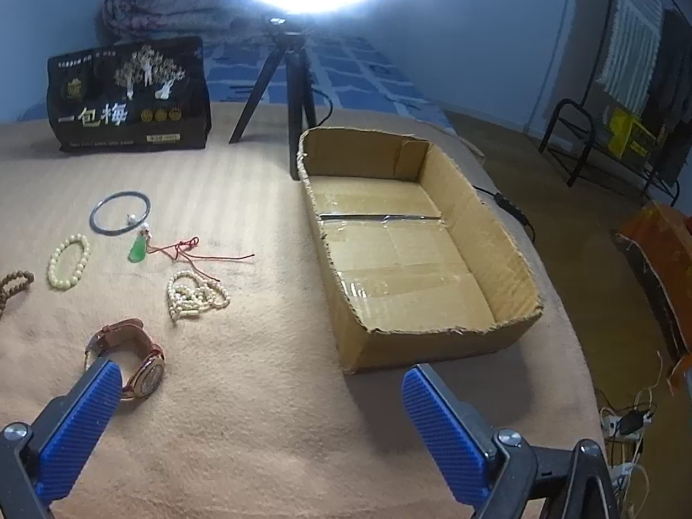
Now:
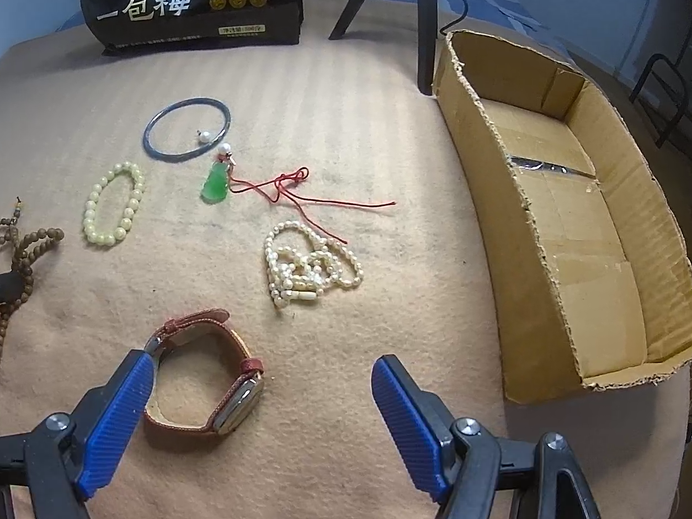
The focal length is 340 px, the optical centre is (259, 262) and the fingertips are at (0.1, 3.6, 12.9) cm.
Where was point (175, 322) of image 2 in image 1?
[108, 326]
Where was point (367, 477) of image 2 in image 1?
[239, 426]
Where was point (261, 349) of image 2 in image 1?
[164, 346]
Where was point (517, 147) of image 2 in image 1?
[360, 207]
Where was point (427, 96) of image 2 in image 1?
[296, 181]
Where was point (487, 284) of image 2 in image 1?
[324, 300]
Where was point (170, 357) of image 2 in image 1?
[105, 354]
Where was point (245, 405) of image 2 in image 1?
[150, 375]
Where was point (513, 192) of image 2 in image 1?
[321, 241]
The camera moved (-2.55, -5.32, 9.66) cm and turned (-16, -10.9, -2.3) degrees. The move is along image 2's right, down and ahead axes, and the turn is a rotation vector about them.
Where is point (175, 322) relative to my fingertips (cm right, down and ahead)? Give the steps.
In image 1: (108, 326)
Lens distortion: large, but it has little effect on this depth
With the camera's turn undone = (108, 326) rotated by (16, 10.9, 2.3) degrees = (181, 225)
Parallax in y = 225 - 322 = -97 px
Pixels from centre = 225 - 262 = -37 px
Depth = (focal length · move down - pixels from centre · move ahead) / parallax = (340 · (-5.32) - (-37) · 9.66) / (-97) = (-1808.8 - (-357.42)) / (-97) = -1451.38 / (-97) = 15.0 cm
Right of the camera = (x - centre x) · depth / focal length = (175 - 259) · 15.0 / 340 = -3.7 cm
Down from the camera = (y - centre y) · depth / focal length = (322 - 262) · 15.0 / 340 = 2.6 cm
Offset = (right, down, depth) - fingertips = (-3.7, 2.6, 15.0) - (0.1, 3.6, 12.9) = (-3.8, -1.0, 2.1) cm
Between the fingers? no
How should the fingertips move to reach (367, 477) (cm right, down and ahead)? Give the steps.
In image 1: (239, 426)
Lens distortion: too large to triangulate
Depth by eye ≈ 13.1 cm
Right of the camera ≈ 5.1 cm
Down from the camera ≈ 10.1 cm
Offset = (right, down, depth) - fingertips = (5.1, 10.1, 13.1) - (0.1, 3.6, 12.9) = (5.0, 6.5, 0.2) cm
Between the fingers? no
